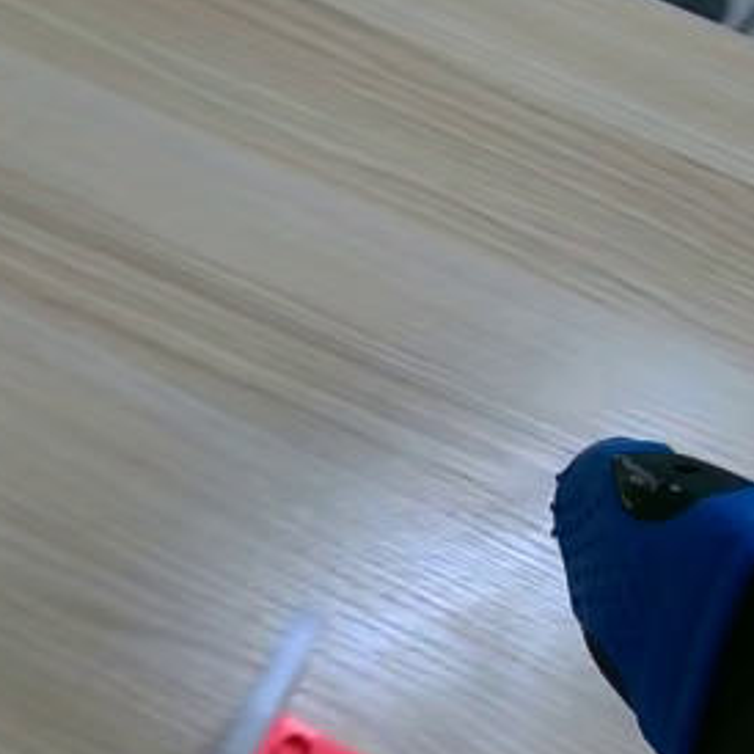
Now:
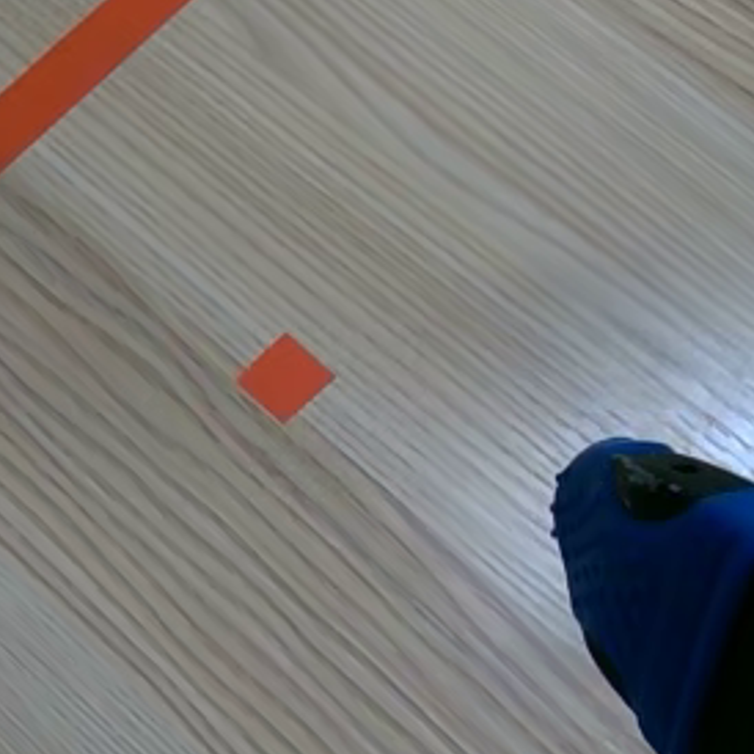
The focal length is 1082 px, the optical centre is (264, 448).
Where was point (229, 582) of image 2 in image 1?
out of view
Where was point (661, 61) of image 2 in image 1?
[65, 330]
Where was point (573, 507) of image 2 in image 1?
on the gripper
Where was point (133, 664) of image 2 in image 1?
out of view
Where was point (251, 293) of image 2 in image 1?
out of view
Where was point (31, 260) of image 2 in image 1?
out of view
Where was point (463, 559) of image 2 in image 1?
out of view
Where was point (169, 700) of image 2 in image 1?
out of view
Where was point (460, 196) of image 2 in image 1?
out of view
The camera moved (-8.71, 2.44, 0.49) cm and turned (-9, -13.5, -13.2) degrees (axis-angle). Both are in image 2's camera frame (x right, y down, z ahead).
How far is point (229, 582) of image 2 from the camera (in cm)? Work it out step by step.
In image 1: out of view, so can't triangulate
Estimated depth ≈ 28.3 cm
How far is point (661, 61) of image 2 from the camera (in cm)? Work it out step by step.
In image 1: (65, 330)
Lens distortion: small
Corrected for the turn = (65, 330) rotated by (9, 13.5, 13.2) degrees = (371, 143)
Shift in x = 371 - 661 = -290 px
Pixels from centre = 371 - 264 = 107 px
Depth = (focal length × move right - pixels from centre × move ahead) / shift = (1082 × (-8.71) - 107 × 0.49) / (-290) = (-9424.22 - 52.43) / (-290) = -9476.65 / (-290) = 32.7 cm
